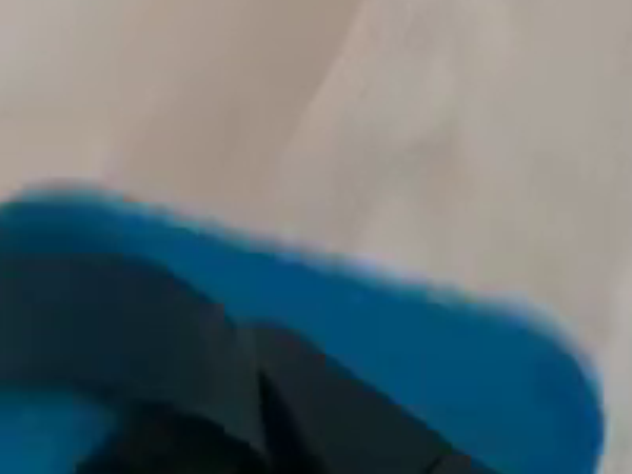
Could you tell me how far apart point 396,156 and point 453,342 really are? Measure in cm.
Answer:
10.3 centimeters.
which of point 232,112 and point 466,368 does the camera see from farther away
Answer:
Point 232,112.
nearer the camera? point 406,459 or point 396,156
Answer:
Point 406,459.
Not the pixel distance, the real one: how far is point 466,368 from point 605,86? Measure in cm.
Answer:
12.9 centimeters.
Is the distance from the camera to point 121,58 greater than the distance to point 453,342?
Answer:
Yes.
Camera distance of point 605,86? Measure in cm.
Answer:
29.2 centimeters.
